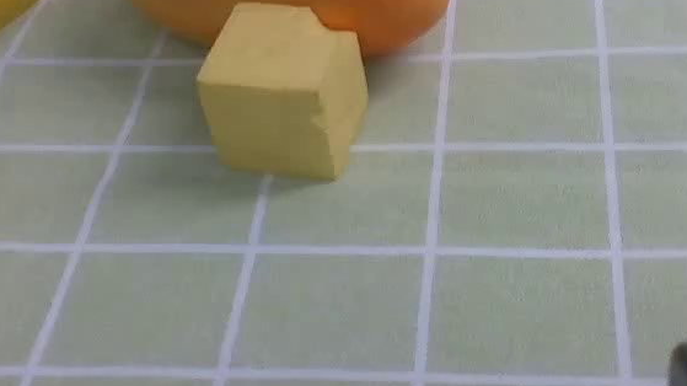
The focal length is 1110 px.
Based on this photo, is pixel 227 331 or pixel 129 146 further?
pixel 129 146

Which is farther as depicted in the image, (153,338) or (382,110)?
(382,110)

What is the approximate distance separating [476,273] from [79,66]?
0.162 meters

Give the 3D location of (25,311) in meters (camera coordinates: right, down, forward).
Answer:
(-0.085, 0.032, 0.305)

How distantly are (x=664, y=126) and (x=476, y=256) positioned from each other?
73 millimetres

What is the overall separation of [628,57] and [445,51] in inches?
2.27

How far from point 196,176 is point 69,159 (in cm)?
4.2

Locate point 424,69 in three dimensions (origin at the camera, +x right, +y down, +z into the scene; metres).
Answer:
(0.026, -0.039, 0.351)

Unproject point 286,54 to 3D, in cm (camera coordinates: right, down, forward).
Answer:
(-1.6, -3.8, 30.8)

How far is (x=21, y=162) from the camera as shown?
34.6 cm

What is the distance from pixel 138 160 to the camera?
13.38 inches

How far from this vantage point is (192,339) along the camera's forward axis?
0.951 ft

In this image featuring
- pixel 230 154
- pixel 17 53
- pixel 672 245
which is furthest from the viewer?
pixel 17 53

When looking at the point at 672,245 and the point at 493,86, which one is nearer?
the point at 672,245

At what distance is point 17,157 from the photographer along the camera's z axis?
1.142ft

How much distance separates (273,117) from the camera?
30.8 centimetres

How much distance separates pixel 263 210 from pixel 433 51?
0.083 metres

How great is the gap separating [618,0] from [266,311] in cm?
16.1

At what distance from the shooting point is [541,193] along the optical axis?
1.010ft

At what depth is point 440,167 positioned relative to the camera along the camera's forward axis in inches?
12.60

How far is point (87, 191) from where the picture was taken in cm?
33.3

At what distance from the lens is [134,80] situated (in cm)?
36.7

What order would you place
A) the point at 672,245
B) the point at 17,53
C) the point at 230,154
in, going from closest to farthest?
the point at 672,245 < the point at 230,154 < the point at 17,53
